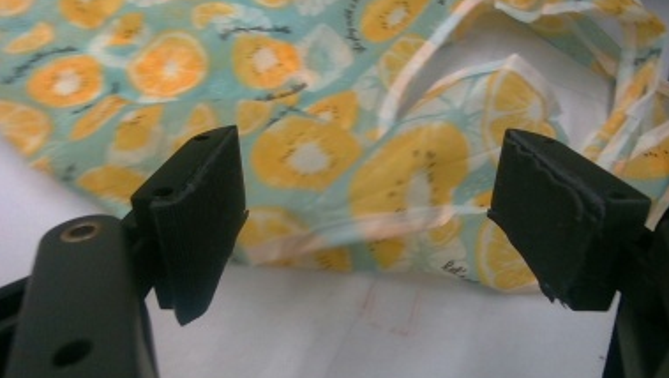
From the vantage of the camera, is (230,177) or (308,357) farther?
(308,357)

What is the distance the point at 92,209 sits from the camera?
0.691ft

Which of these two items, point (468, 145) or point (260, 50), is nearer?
point (468, 145)

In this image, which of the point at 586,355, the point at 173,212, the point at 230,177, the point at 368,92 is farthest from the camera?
the point at 368,92

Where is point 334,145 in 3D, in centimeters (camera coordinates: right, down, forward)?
(0.0, -2.3, 20.6)

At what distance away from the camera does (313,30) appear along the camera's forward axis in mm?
253

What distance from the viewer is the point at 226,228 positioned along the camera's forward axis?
0.100 meters

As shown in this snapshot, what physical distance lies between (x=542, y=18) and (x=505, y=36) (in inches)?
0.94

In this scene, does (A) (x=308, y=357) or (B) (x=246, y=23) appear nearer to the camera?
(A) (x=308, y=357)

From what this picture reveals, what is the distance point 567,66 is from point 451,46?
8.2 cm

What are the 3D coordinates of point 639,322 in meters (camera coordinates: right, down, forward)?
(0.056, 0.024, 0.068)

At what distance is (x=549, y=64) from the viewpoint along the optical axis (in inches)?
9.95

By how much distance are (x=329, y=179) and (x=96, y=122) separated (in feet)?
0.453

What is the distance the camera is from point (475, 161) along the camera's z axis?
17.9 centimetres

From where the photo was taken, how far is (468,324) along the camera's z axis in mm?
180

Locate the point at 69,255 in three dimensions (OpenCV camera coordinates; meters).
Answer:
(-0.047, 0.012, 0.069)

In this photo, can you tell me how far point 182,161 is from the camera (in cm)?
9.2

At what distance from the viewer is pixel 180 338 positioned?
178 millimetres

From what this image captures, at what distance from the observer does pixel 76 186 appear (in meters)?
0.205

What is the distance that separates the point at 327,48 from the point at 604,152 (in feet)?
0.584

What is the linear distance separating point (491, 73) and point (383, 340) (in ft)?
0.443

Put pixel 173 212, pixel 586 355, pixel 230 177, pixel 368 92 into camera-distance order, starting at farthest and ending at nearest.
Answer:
pixel 368 92
pixel 586 355
pixel 230 177
pixel 173 212

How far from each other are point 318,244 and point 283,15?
16.5 centimetres
